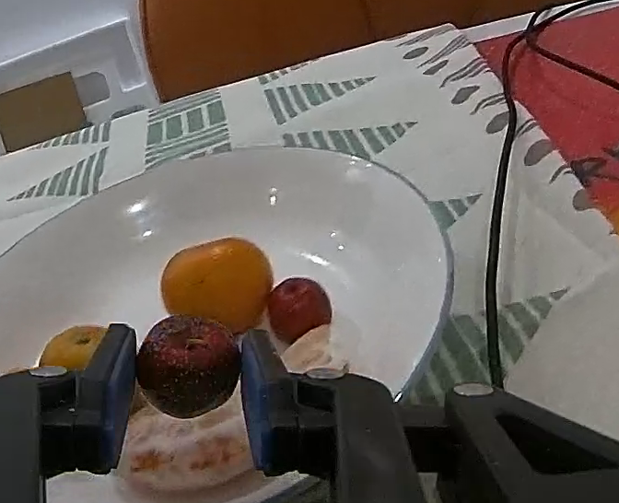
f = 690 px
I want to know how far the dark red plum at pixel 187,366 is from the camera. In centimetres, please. About 12.5 cm.
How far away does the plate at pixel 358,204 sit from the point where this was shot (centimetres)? About 27.6 cm.
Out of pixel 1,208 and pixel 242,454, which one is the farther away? Pixel 1,208.
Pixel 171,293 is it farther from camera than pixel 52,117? Nope.
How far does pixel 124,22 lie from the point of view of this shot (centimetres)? About 159.1 cm.
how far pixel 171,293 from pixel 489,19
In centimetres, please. About 58.7 cm.
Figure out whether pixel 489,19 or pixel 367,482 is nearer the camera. Pixel 367,482.
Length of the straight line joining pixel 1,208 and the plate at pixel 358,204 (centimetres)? About 27.1 cm.
